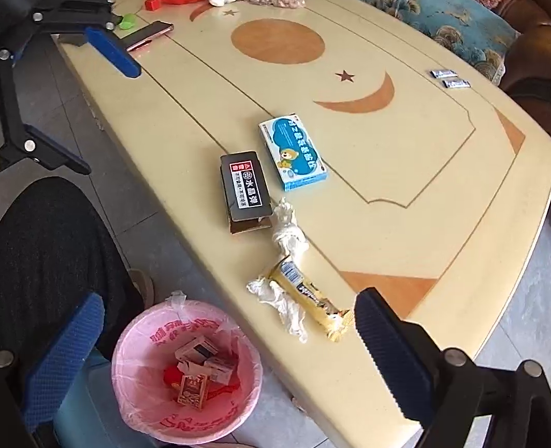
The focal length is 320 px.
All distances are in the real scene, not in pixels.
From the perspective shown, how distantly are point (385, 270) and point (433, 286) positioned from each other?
0.236 feet

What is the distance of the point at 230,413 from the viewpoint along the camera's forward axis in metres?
0.517

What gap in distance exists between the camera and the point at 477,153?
48.3 centimetres

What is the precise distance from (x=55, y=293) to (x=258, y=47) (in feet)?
1.933

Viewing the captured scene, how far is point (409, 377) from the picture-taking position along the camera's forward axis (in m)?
0.078

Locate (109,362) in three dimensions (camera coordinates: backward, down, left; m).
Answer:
(-0.629, 0.337, 0.380)

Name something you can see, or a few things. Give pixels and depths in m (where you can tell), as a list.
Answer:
- blue medicine box [293, 155]: 0.420 m
- brown sofa [543, 24]
- phone [149, 37]: 0.569 m
- yellow snack wrapper [310, 301]: 0.319 m
- knotted white tissue [287, 234]: 0.355 m
- black box [246, 195]: 0.380 m

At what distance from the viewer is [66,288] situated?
400 millimetres

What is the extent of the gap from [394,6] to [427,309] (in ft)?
3.848

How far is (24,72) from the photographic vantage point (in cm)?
127.1

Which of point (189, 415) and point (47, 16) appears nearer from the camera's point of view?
point (47, 16)

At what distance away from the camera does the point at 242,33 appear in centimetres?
60.7

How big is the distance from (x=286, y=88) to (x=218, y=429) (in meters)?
0.586

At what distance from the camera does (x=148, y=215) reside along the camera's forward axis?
2.991 ft

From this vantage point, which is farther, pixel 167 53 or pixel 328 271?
pixel 167 53

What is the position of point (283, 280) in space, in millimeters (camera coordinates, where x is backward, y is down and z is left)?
(-333, 60, -9)

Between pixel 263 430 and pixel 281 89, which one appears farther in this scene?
pixel 263 430

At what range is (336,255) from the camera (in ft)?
1.250
